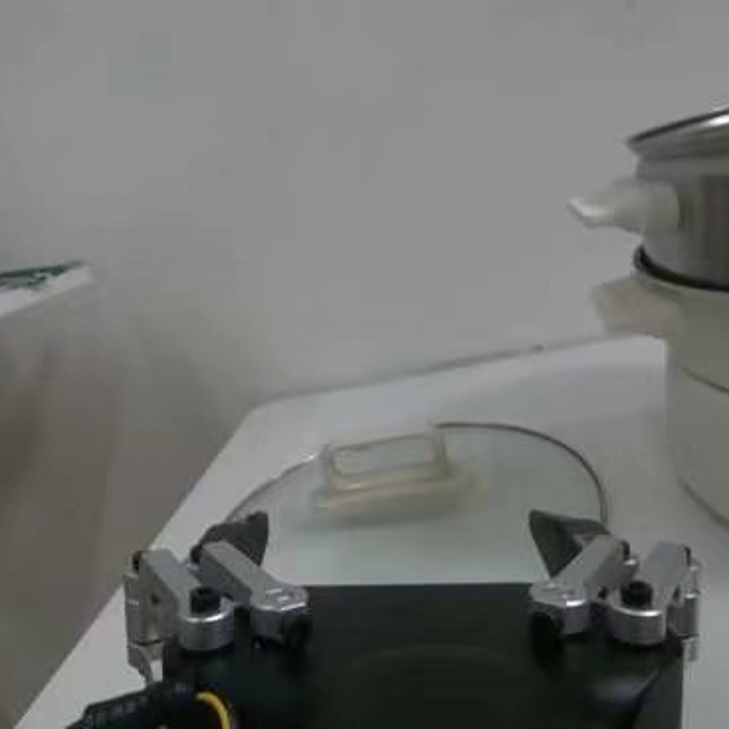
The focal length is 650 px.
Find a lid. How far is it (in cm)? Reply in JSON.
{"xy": [397, 510], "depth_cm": 47.8}
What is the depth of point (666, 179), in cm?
32.9
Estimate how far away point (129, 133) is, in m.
0.722
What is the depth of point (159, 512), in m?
0.869
